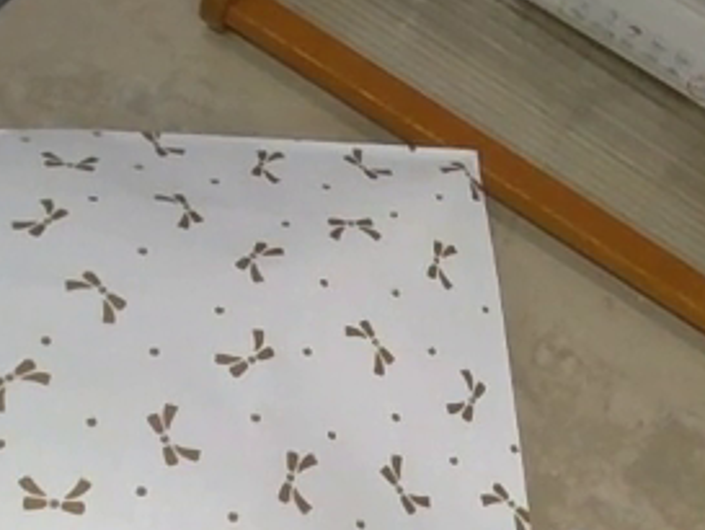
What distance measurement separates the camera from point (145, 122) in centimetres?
46.7

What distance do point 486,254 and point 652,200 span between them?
0.156 m

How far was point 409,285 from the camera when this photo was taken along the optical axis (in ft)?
1.148

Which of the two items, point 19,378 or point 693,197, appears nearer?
point 19,378

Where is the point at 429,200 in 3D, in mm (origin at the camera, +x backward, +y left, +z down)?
(-376, -25, -21)

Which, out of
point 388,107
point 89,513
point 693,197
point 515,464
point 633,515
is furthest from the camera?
point 693,197

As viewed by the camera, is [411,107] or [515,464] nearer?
[515,464]

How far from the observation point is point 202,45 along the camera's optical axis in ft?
1.611

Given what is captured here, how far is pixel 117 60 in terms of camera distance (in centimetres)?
47.8

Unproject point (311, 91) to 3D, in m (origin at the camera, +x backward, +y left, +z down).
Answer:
(-0.493, 0.018, -0.074)

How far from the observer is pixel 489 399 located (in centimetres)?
34.1

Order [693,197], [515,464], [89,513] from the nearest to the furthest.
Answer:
[89,513], [515,464], [693,197]

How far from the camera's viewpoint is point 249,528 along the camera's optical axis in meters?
0.281

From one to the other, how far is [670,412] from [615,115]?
0.456 ft

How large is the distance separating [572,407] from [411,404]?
5.72 inches

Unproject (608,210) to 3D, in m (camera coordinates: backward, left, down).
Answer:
(-0.475, -0.107, -0.022)

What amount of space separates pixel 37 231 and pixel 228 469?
0.089 m

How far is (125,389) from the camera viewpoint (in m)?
0.293

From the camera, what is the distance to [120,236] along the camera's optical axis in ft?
1.061

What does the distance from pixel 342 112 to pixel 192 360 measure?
0.696ft

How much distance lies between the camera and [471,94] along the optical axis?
0.502 meters

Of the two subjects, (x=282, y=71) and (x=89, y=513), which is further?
(x=282, y=71)

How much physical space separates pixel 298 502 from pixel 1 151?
0.477 ft
